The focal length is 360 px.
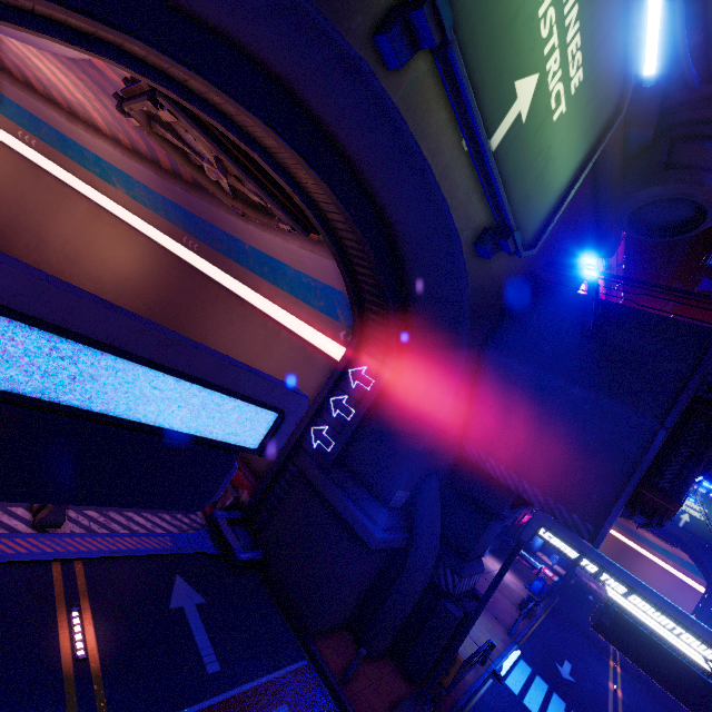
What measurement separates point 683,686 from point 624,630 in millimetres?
1225

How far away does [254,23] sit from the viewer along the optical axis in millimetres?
5438

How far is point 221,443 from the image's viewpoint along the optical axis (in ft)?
12.5

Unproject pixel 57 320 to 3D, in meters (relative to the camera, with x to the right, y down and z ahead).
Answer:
(-2.06, -0.24, 2.46)

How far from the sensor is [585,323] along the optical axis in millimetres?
9672

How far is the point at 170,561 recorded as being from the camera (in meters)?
10.9

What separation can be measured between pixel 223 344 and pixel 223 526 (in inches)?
397

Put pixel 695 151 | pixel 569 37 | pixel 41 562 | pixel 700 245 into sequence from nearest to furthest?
pixel 569 37 < pixel 41 562 < pixel 695 151 < pixel 700 245

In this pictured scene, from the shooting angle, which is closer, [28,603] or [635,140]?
[28,603]

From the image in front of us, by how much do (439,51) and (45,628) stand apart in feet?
42.9

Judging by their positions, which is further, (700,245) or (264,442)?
(700,245)

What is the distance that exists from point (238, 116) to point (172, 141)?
5.54 metres

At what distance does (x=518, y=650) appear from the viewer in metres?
18.9

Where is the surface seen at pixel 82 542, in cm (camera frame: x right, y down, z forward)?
(-739, 504, 963)

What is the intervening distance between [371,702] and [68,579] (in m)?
8.84

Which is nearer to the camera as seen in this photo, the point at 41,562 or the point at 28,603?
the point at 28,603

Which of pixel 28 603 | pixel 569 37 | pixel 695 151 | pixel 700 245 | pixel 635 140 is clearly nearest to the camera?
pixel 569 37

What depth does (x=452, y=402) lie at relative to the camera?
11.9m

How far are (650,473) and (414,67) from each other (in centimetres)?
1195

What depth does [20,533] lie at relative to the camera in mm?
8844

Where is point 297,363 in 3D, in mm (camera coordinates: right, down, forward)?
(-2838, 351, 17297)

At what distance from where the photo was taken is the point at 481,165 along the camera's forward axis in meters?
7.16

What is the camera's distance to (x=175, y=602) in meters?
9.71
